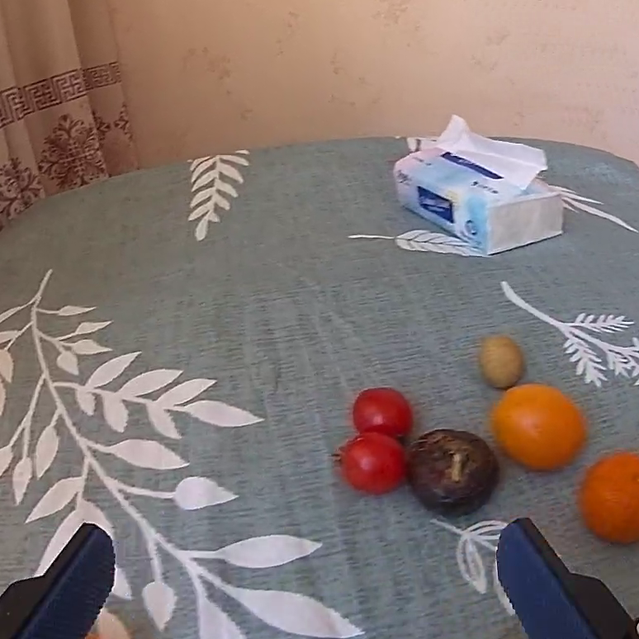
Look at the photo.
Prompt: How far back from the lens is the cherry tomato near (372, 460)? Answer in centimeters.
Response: ~20.6 centimeters.

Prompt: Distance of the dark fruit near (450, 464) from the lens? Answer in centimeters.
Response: ~19.7 centimeters.

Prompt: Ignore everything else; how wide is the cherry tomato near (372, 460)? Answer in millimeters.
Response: ~27 millimeters.

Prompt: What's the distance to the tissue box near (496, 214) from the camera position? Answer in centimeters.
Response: ~33.9 centimeters.

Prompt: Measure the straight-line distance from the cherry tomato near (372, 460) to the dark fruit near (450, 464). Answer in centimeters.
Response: ~3.2 centimeters.

